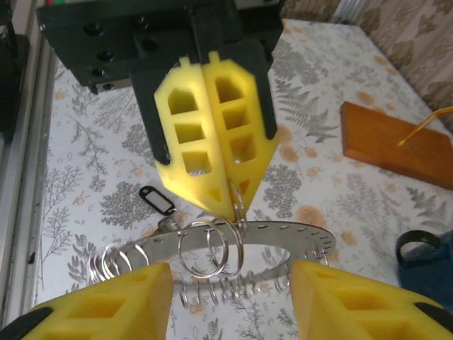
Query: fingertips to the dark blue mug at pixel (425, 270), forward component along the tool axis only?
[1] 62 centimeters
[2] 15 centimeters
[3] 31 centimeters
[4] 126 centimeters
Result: 2
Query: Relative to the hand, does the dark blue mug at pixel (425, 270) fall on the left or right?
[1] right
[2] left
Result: 1
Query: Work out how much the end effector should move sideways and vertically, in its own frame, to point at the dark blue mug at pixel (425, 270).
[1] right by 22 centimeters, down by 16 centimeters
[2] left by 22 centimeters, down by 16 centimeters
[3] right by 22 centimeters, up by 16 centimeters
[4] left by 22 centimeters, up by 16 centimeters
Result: 1
